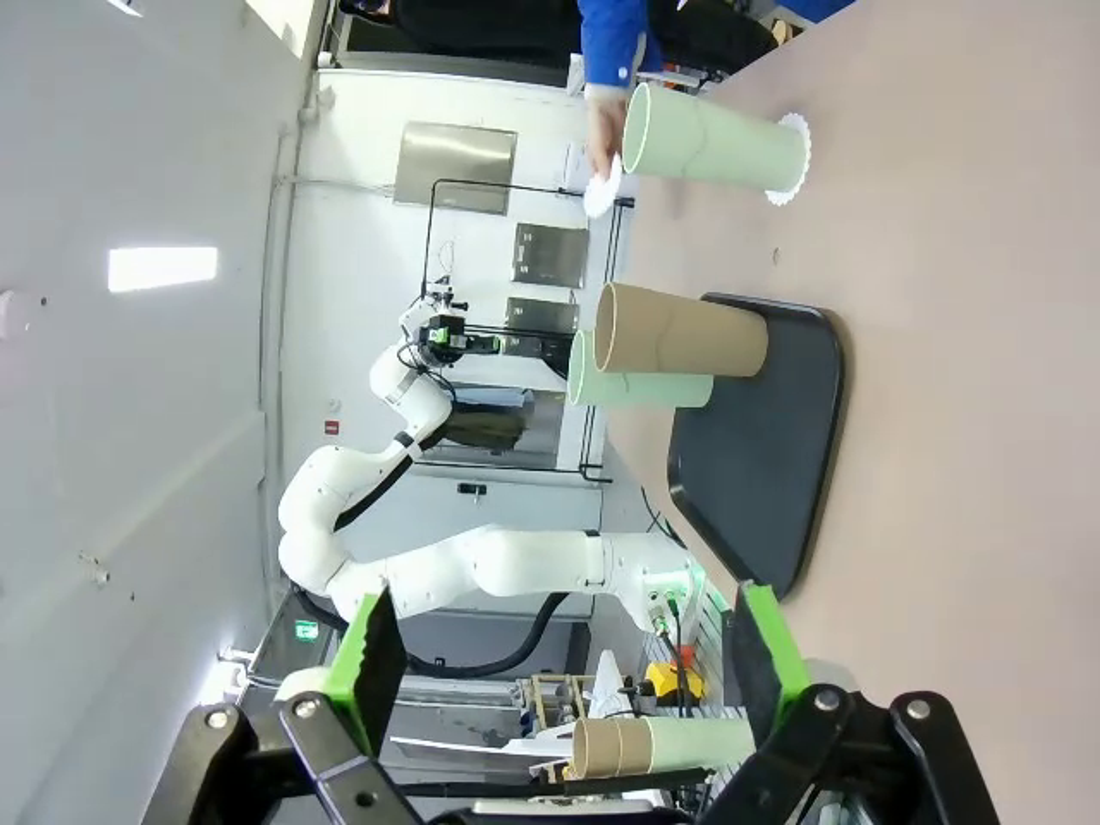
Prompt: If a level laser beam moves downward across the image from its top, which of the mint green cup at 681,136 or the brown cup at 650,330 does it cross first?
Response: the mint green cup

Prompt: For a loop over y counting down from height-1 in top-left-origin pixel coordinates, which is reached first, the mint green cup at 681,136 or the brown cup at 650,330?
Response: the brown cup

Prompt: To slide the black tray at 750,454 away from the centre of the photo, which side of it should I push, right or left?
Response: left

